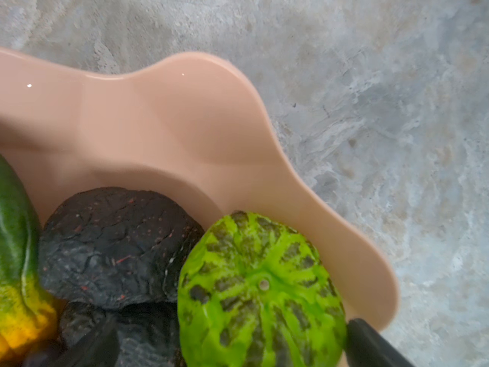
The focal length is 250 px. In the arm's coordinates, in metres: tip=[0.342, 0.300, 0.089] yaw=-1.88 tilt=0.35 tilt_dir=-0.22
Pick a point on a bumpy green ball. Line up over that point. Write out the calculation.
Bumpy green ball: pixel (262, 310)
Spot straight below the gripper: (237, 332)
Offset right in the image ≈ 0.008 m
Offset up in the image ≈ 0.017 m
Image right, in the arm's axes = (cos(yaw), sin(yaw)) = (cos(-1.88), sin(-1.88)) = (-0.304, -0.953)
Image up, in the arm's axes = (-sin(yaw), cos(yaw)) = (0.953, -0.304)
Move = offset right × image right + offset up × image up = 0.008 × (-0.304, -0.953) + 0.017 × (0.953, -0.304) = (0.014, -0.013) m
Target = tip + move = (0.342, 0.300) + (0.014, -0.013) = (0.356, 0.287) m
Distance to move = √(0.014² + (-0.013)²) = 0.019 m
Lined up already (within 0.02 m)? 0.019 < 0.02, so yes
